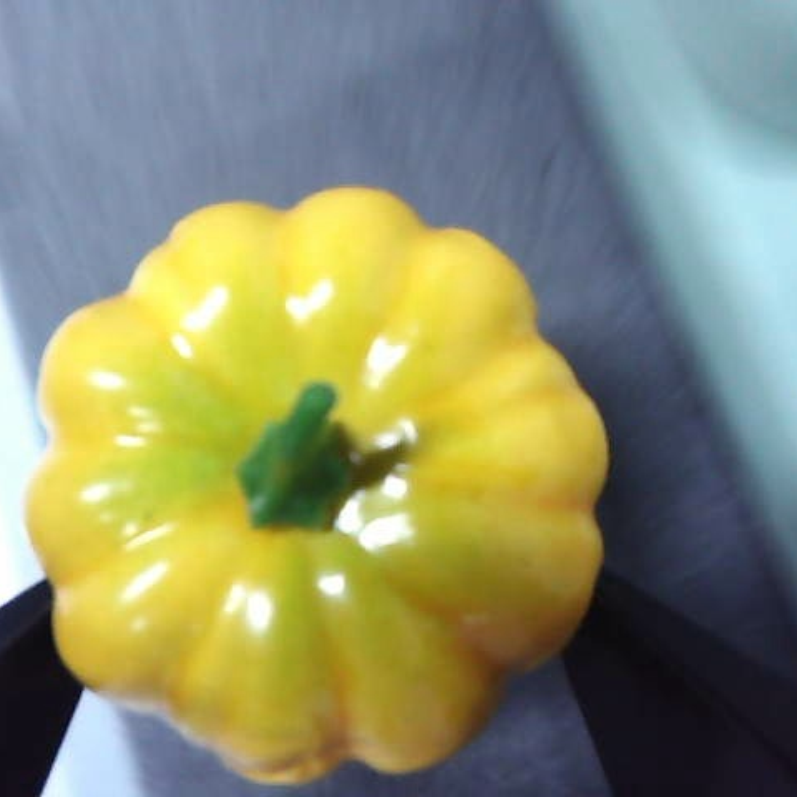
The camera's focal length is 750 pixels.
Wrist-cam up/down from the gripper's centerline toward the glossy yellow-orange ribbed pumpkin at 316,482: Up
